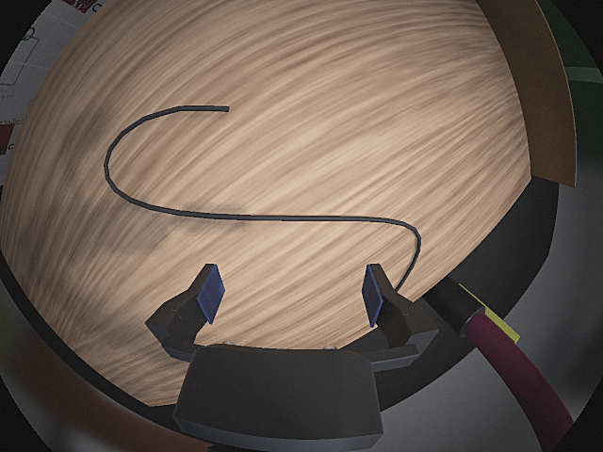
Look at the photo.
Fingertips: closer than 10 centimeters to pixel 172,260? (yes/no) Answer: no
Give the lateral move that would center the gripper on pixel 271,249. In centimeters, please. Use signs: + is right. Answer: -2.3
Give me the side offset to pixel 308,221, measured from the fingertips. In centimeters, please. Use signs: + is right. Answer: 1.1
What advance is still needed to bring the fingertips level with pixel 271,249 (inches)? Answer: 2.8
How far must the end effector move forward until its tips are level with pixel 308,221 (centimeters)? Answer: 8.1
